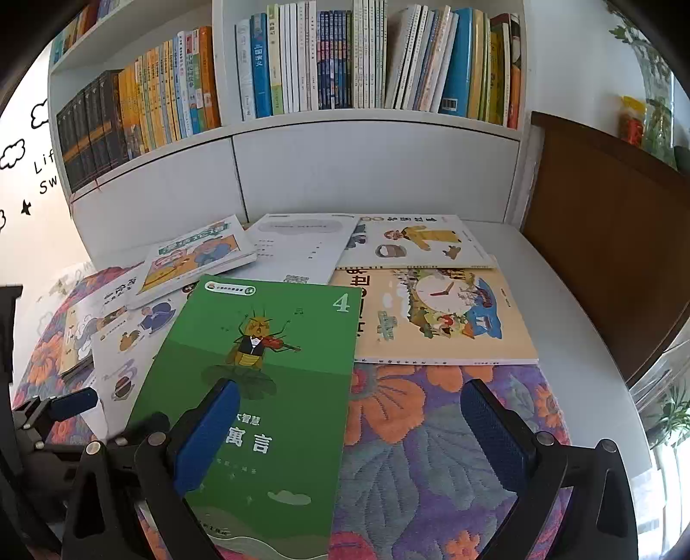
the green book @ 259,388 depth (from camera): 178 mm
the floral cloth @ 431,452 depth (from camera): 156 mm
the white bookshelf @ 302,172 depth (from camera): 385 mm
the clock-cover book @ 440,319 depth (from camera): 236 mm
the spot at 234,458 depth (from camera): 141 mm
